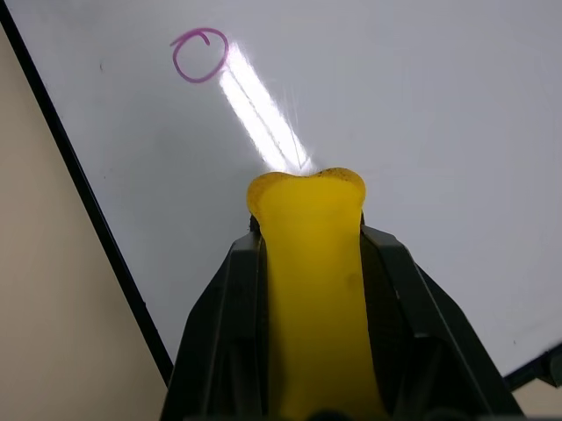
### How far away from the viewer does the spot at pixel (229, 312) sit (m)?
about 0.066 m

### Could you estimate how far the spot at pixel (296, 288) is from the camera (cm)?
about 8.5 cm

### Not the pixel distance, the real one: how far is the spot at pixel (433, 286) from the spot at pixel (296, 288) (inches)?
about 1.2 in

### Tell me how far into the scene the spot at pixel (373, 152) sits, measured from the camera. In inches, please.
about 5.1 in

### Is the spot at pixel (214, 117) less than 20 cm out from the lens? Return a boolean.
true

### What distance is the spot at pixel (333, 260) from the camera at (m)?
about 0.088 m

